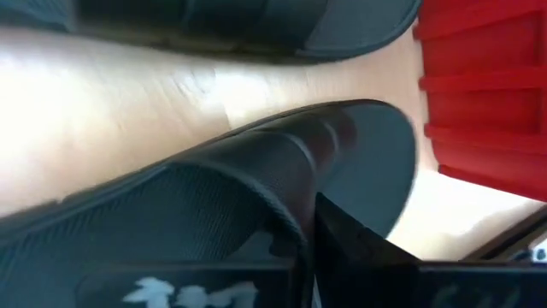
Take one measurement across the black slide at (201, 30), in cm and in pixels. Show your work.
Real size: about 16.5 cm
Edge pixels: (68, 30), (403, 30)
Size in pixels = 403 - 68 = 335 px
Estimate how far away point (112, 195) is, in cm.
11.5
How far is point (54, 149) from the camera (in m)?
0.116
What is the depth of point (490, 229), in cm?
22.6
